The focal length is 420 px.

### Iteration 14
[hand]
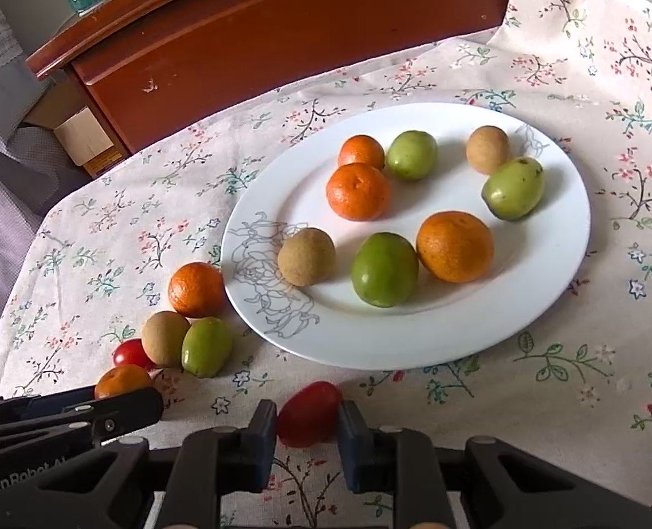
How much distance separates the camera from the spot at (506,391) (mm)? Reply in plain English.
The camera sees the spot at (506,391) at a depth of 156 millimeters.


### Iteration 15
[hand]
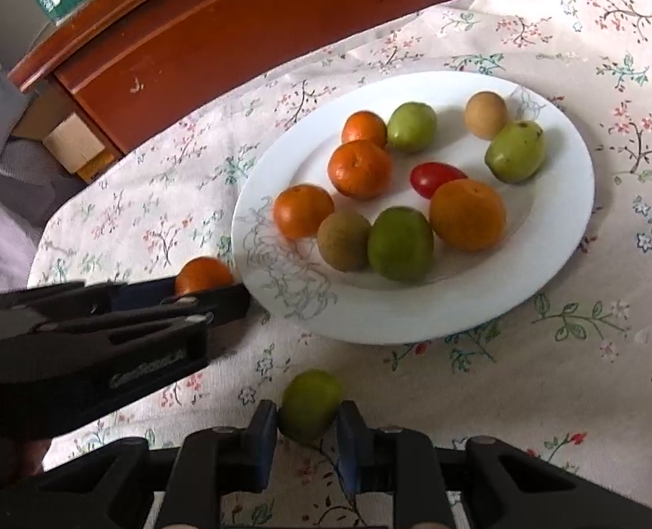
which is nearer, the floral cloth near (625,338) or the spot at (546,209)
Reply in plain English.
Of the spot at (546,209) and the floral cloth near (625,338), the one nearer the lens is the floral cloth near (625,338).

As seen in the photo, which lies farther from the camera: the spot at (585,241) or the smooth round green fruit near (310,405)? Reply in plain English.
In terms of distance to the camera, between the spot at (585,241) and the smooth round green fruit near (310,405) the larger belongs to the spot at (585,241).

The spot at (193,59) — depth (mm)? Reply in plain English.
In camera coordinates, the spot at (193,59) has a depth of 352 millimeters.


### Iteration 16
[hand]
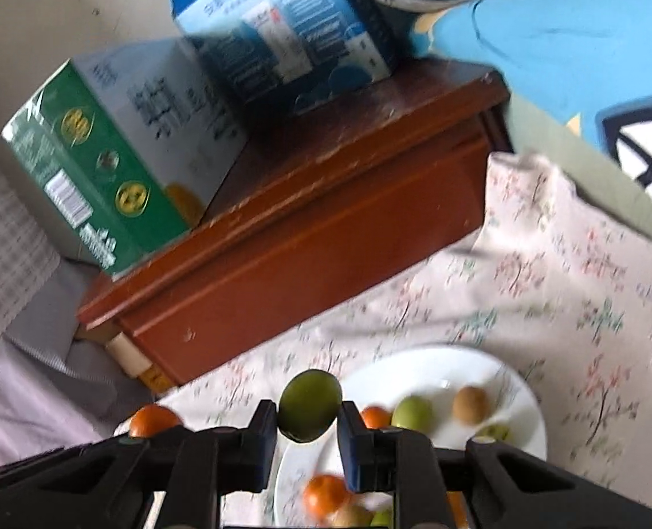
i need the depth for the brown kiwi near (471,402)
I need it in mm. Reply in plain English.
The brown kiwi near (471,402) lies at roughly 271 millimeters from the camera.

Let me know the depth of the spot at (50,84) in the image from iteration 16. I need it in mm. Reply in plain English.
The spot at (50,84) in the image from iteration 16 is at a depth of 296 millimeters.


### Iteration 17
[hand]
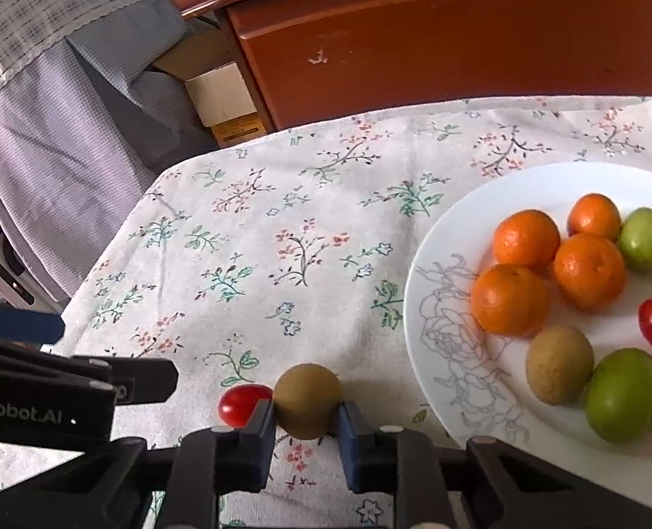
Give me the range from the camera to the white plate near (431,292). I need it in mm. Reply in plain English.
The camera is separated from the white plate near (431,292) by 189 millimeters.

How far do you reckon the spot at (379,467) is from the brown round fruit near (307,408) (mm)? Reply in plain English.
The real-world distance between the spot at (379,467) and the brown round fruit near (307,408) is approximately 47 millimeters.

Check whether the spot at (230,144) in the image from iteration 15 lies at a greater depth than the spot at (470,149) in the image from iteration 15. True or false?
true


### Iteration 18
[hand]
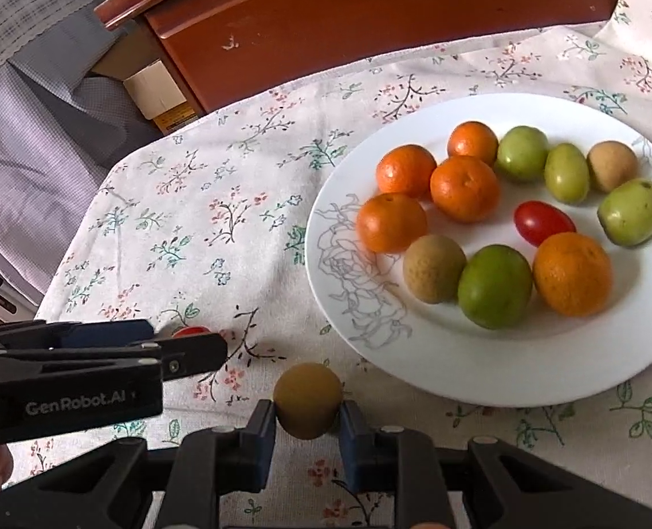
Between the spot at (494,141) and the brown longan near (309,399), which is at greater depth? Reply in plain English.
Measured from the camera, the farther of the spot at (494,141) and the brown longan near (309,399) is the spot at (494,141).

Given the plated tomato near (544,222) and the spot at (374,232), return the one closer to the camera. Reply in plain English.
In the depth comparison of the plated tomato near (544,222) and the spot at (374,232), the closer one is the plated tomato near (544,222).

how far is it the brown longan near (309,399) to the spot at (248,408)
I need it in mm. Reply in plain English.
In the real scene, the brown longan near (309,399) and the spot at (248,408) are separated by 67 millimeters, point to point.

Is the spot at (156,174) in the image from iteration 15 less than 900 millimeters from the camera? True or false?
true

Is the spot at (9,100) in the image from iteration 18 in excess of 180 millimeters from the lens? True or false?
true

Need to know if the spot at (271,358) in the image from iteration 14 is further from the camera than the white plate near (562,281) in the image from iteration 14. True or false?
true

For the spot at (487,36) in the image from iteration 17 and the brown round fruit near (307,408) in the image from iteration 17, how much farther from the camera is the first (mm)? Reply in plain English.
The camera's distance to the spot at (487,36) in the image from iteration 17 is greater than its distance to the brown round fruit near (307,408) in the image from iteration 17 by 140 millimeters.

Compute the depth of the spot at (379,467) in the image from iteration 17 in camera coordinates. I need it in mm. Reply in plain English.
The spot at (379,467) in the image from iteration 17 has a depth from the camera of 91 millimeters.

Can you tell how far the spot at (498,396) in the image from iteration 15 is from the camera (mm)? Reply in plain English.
The spot at (498,396) in the image from iteration 15 has a depth from the camera of 154 millimeters.

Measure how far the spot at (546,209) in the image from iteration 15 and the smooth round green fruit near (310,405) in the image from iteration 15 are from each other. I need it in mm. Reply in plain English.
The estimated distance from the smooth round green fruit near (310,405) in the image from iteration 15 to the spot at (546,209) in the image from iteration 15 is 142 millimeters.

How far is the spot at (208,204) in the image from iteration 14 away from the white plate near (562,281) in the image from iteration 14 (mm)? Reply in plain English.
The segment joining the spot at (208,204) in the image from iteration 14 and the white plate near (562,281) in the image from iteration 14 has a length of 243 millimeters.

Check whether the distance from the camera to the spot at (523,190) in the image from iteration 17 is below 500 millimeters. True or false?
true

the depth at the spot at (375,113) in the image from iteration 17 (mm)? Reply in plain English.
The spot at (375,113) in the image from iteration 17 is at a depth of 344 millimeters.

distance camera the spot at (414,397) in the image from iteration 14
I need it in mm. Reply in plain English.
The depth of the spot at (414,397) in the image from iteration 14 is 168 millimeters.

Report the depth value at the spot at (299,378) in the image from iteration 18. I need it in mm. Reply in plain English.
Seen from the camera, the spot at (299,378) in the image from iteration 18 lies at a depth of 139 millimeters.

